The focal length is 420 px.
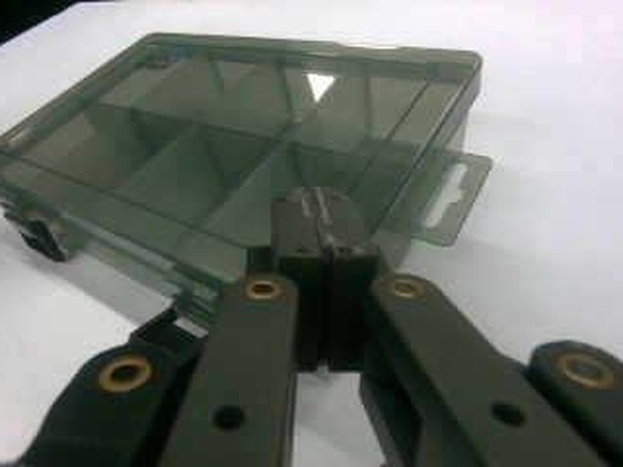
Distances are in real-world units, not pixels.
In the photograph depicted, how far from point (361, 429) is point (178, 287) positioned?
2.74 inches

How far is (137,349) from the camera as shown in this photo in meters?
0.059

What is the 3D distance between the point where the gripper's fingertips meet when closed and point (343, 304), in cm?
3.2

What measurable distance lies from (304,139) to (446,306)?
117 mm

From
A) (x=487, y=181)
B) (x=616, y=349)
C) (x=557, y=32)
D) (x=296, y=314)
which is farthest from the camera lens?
(x=557, y=32)

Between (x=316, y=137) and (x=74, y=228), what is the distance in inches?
4.18

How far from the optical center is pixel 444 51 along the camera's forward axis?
0.597 feet

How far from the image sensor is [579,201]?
0.569ft

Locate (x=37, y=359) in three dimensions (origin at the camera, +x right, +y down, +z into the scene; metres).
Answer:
(-0.110, 0.050, 0.161)

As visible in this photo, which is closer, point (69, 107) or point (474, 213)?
point (474, 213)

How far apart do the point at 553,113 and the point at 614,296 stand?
106 millimetres

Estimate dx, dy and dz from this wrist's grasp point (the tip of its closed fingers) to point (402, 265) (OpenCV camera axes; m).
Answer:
(0.035, 0.006, 0.053)

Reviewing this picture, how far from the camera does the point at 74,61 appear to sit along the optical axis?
38.1 cm

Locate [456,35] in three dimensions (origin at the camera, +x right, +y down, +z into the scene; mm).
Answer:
(94, -129, 283)

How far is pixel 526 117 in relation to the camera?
21.4 cm

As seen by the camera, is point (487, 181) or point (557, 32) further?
point (557, 32)

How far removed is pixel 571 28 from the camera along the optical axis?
0.263 m

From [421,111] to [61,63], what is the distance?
1.238 ft

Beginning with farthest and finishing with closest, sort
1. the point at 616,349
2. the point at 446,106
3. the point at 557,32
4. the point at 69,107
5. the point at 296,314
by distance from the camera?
the point at 557,32
the point at 69,107
the point at 446,106
the point at 616,349
the point at 296,314

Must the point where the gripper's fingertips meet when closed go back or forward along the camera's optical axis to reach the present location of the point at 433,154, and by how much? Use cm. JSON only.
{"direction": "forward", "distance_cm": 3.3}

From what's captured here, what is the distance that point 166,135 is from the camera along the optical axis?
0.210m

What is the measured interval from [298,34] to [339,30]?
0.106 feet

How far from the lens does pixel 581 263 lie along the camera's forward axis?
0.508 feet

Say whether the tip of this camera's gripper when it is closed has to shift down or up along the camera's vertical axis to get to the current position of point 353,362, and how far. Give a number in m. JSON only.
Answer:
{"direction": "down", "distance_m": 0.020}

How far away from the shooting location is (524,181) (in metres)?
0.185

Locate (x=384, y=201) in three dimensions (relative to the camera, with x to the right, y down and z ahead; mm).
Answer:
(20, -9, 118)

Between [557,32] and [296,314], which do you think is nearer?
[296,314]
